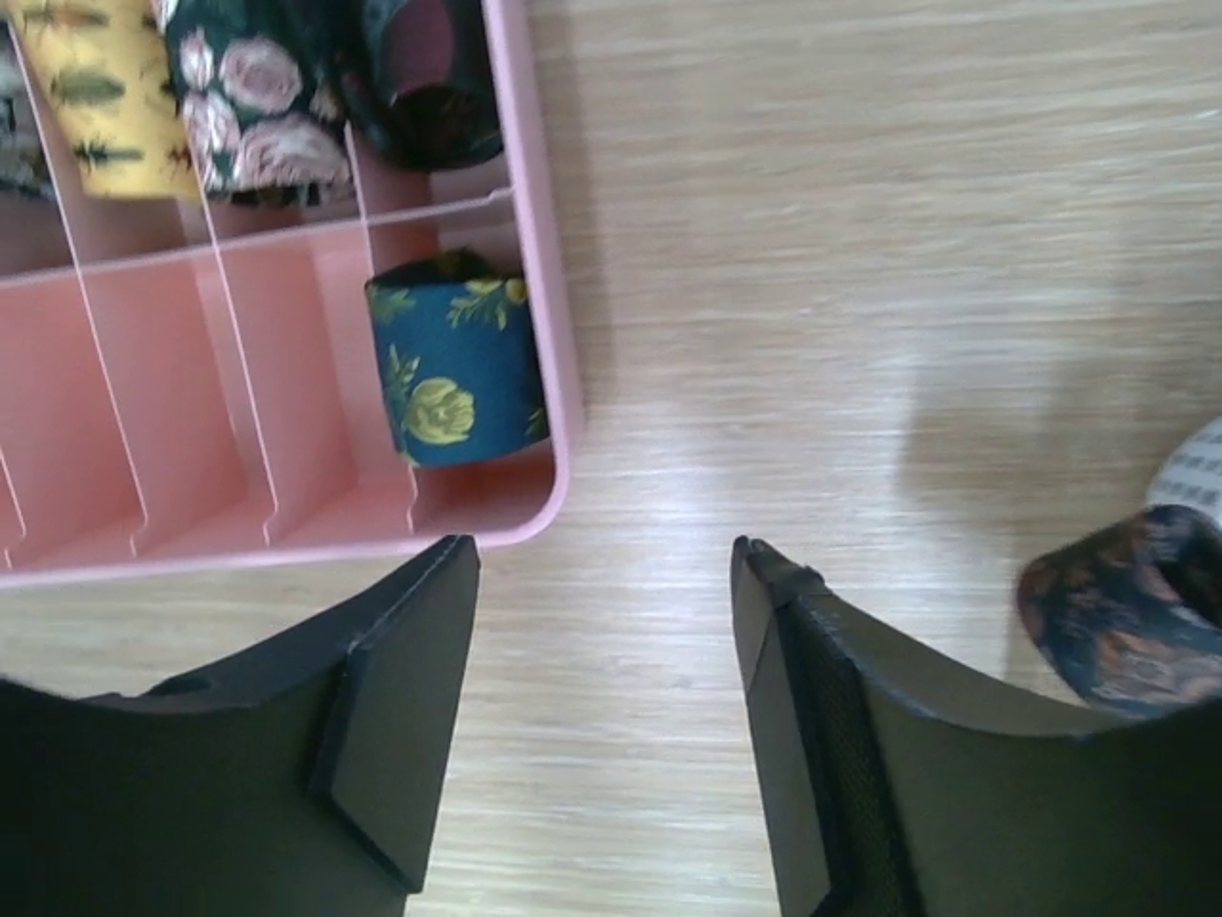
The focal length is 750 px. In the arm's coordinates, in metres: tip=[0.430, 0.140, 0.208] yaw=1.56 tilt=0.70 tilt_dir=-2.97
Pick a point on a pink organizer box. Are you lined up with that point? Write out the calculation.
Pink organizer box: at (193, 421)
Spot straight below the gripper: (671, 419)
Error right in the image ≈ -0.218 m
Error up in the image ≈ -0.004 m
Image right, in the arm's axes = (cos(yaw), sin(yaw)) = (cos(1.56), sin(1.56)) = (0.011, 1.000)
Image up, in the arm's axes = (-sin(yaw), cos(yaw)) = (-1.000, 0.011)
Move = error right × image right + error up × image up = -0.218 × (0.011, 1.000) + (-0.004) × (-1.000, 0.011) = (0.002, -0.218) m
Target = tip + move = (0.430, 0.140) + (0.002, -0.218) = (0.432, -0.078) m
Length of the move = √(0.002² + (-0.218)²) = 0.218 m
Lined up (within 0.02 m)? 0.218 ≥ 0.02, so no
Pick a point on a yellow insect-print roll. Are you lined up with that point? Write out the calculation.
Yellow insect-print roll: at (96, 52)
Spot straight below the gripper: (671, 419)
Error right in the image ≈ -0.194 m
Error up in the image ≈ 0.133 m
Image right, in the arm's axes = (cos(yaw), sin(yaw)) = (cos(1.56), sin(1.56)) = (0.011, 1.000)
Image up, in the arm's axes = (-sin(yaw), cos(yaw)) = (-1.000, 0.011)
Move = error right × image right + error up × image up = -0.194 × (0.011, 1.000) + 0.133 × (-1.000, 0.011) = (-0.135, -0.193) m
Target = tip + move = (0.430, 0.140) + (-0.135, -0.193) = (0.295, -0.053) m
Length of the move = √((-0.135)² + (-0.193)²) = 0.236 m
Lined up (within 0.02 m)? 0.236 ≥ 0.02, so no
